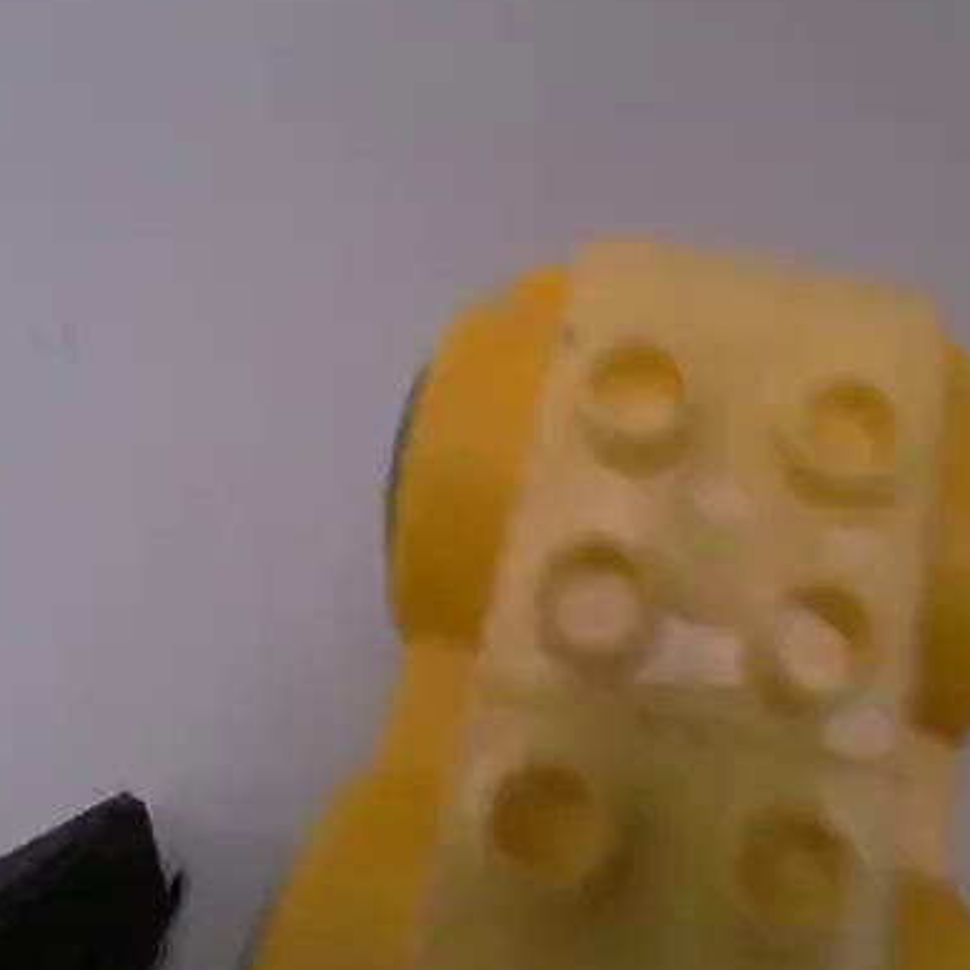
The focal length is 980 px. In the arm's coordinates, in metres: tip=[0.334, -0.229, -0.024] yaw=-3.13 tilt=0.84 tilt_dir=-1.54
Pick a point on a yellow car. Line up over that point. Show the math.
Yellow car: pixel (693, 525)
Going straight down, the gripper lands at: (640, 848)
Offset right in the image: about 0.004 m
Offset up in the image: about 0.023 m
Image right, in the arm's axes = (cos(yaw), sin(yaw)) = (cos(-3.13), sin(-3.13)) = (-1.000, -0.012)
Image up, in the arm's axes = (-sin(yaw), cos(yaw)) = (0.012, -1.000)
Move = offset right * image right + offset up * image up = 0.004 * (-1.000, -0.012) + 0.023 * (0.012, -1.000) = (-0.004, -0.023) m
New position = tip + move = (0.334, -0.229) + (-0.004, -0.023) = (0.330, -0.252) m
Length of the move = sqrt((-0.004)^2 + (-0.023)^2) = 0.023 m
Lined up before moving (within 0.02 m)? 0.023 >= 0.02, so no
